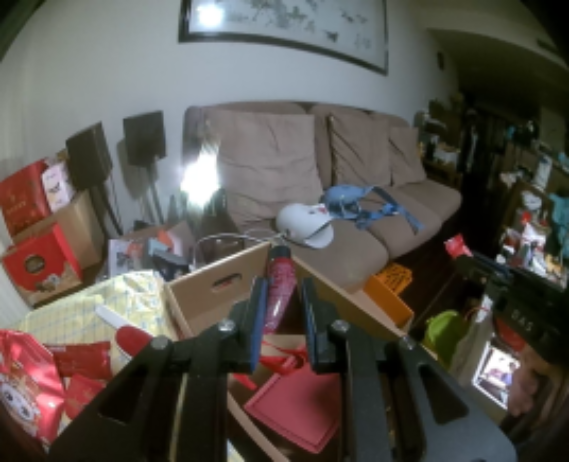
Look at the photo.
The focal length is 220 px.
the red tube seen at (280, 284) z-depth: 11.7 centimetres
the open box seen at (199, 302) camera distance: 39.4 centimetres
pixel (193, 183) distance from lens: 59.4 centimetres
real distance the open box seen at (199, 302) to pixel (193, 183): 35.5 centimetres
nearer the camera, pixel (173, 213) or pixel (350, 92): Pixel (173, 213)
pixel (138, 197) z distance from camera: 97.3 centimetres
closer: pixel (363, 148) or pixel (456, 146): Pixel (363, 148)
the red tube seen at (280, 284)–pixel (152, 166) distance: 112.2 centimetres
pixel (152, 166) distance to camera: 95.1 centimetres
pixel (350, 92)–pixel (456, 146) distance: 167.6 centimetres
